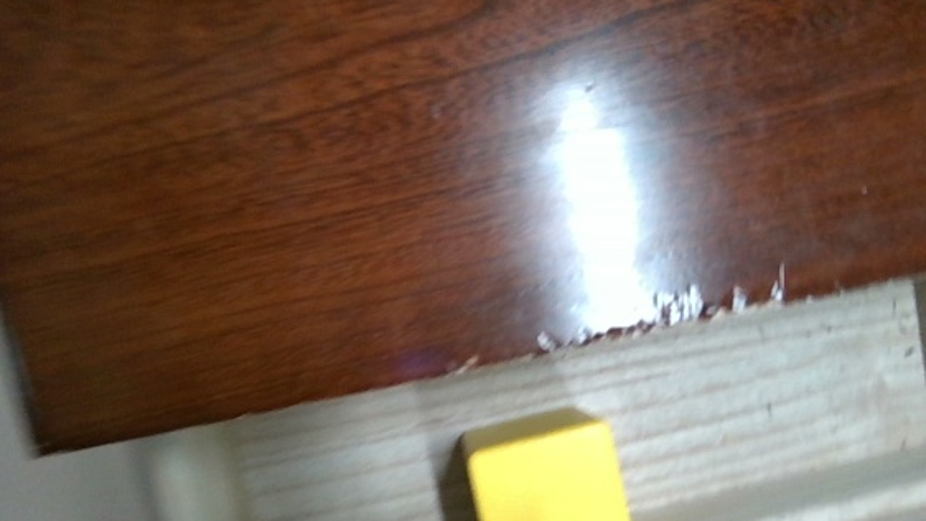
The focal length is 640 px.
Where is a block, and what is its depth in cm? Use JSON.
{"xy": [544, 497], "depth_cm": 21.7}
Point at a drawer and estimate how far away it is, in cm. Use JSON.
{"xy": [770, 401], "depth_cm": 27.2}
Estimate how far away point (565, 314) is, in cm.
17.5
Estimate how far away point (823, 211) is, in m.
0.182
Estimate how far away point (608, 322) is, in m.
0.177
